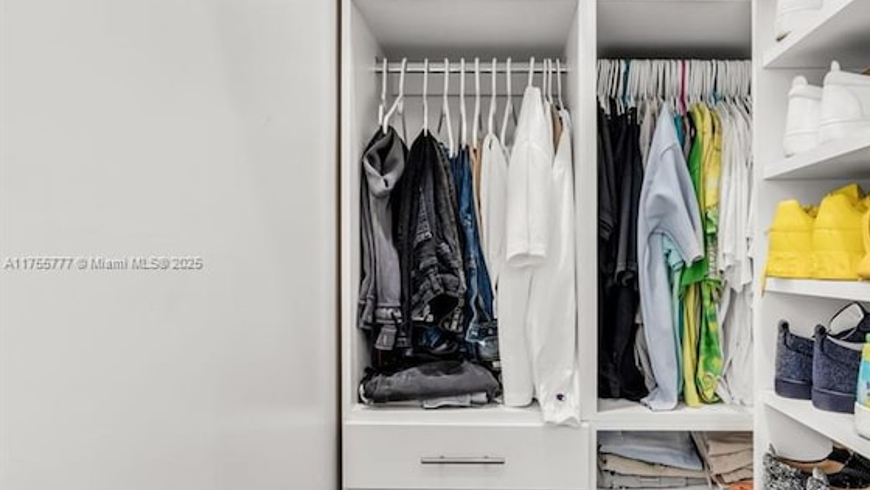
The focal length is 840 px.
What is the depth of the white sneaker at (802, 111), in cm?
118.2
